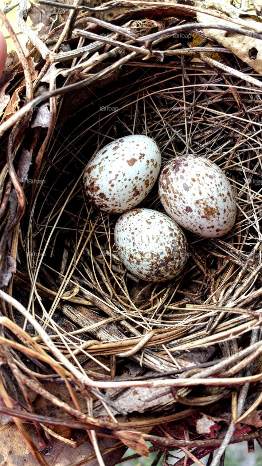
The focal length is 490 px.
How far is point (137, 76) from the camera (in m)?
0.14
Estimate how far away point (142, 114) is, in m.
0.15
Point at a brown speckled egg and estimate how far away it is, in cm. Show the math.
Pixel: (198, 196)
Opposite edges: (169, 162), (227, 231)
Size in pixels = sqrt((227 - 169)^2 + (231 - 162)^2) = 90 px
True size ≈ 2.4 cm
Distance = focal length * true size / size in pixels = 490 * 2.4 / 90 = 13.1 cm
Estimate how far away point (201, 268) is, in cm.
14.0
